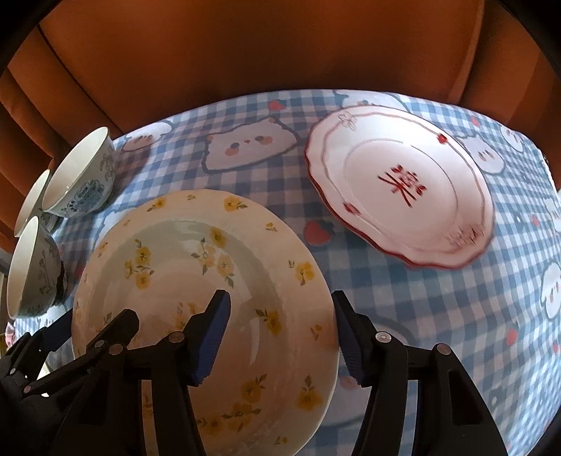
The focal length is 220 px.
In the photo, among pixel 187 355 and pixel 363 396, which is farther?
pixel 363 396

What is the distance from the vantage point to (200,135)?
231mm

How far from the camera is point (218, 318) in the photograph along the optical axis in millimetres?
93

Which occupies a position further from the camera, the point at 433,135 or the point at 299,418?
the point at 433,135

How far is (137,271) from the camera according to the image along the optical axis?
0.142 meters

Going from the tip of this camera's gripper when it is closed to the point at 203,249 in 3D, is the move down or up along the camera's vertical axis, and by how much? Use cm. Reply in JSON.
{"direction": "up", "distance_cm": 3.0}

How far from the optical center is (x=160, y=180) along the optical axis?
0.205m

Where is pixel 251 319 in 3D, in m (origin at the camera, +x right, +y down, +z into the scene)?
(-0.016, 0.046, 0.121)

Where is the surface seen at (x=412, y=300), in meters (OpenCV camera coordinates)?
(0.095, 0.042, 0.128)

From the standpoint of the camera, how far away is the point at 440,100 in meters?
0.222

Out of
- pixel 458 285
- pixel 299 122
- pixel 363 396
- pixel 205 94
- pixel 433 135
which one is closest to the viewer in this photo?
pixel 363 396

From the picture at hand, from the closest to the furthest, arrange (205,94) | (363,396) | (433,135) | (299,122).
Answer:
1. (363,396)
2. (433,135)
3. (299,122)
4. (205,94)

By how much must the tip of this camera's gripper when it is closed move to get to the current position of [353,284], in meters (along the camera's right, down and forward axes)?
(0.050, -0.007, 0.010)

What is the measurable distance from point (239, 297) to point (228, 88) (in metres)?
0.281

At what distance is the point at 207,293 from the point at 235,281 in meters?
0.023

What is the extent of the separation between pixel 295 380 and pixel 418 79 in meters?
0.385

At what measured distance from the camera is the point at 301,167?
189mm

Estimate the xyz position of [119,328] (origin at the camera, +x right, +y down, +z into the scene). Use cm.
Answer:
(-9.5, 5.3, 9.5)

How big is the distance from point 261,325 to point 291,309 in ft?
0.084

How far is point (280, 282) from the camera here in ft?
0.361

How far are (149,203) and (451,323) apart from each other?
0.250m

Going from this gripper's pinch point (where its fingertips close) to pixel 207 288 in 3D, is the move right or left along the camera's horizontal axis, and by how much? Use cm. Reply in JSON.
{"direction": "left", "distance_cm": 4.9}

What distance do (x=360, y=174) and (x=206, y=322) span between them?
162 mm

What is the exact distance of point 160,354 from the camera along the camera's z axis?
0.062m

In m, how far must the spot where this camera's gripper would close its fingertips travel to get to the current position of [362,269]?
0.061

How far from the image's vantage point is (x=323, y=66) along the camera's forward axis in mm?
218
